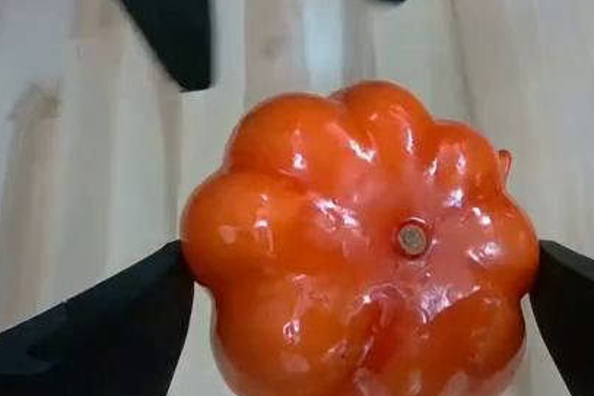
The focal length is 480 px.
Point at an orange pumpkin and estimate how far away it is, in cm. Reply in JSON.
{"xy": [361, 241], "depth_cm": 9.1}
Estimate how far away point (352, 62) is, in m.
0.309
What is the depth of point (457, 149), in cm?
10.0
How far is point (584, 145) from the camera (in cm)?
27.5
